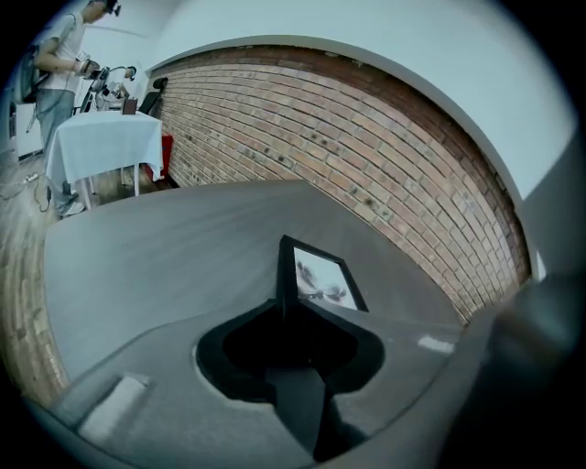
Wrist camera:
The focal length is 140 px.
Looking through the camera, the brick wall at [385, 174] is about 55.1 cm away.
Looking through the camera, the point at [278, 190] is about 41.2 cm away.
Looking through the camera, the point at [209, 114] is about 80.5 cm away.
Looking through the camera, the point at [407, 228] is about 58.0 cm away.
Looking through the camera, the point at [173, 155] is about 111.4 cm away.
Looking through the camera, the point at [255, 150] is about 76.4 cm away.
